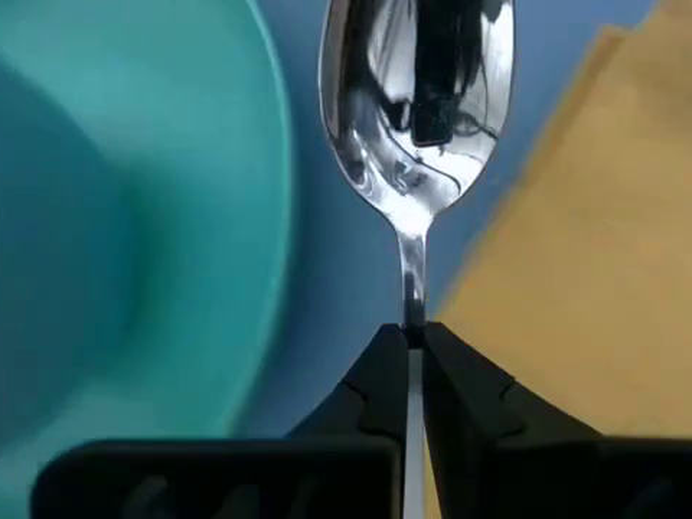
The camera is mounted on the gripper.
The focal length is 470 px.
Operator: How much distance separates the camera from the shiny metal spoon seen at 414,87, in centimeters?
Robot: 9.7 centimeters
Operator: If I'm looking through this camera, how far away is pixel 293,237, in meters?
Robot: 0.160 meters
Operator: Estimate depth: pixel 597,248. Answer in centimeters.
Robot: 12.0 centimeters
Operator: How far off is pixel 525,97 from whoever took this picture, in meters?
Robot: 0.139 meters
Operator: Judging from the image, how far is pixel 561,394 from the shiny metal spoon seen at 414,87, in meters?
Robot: 0.088 meters
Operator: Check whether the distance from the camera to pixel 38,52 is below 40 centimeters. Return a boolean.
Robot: true
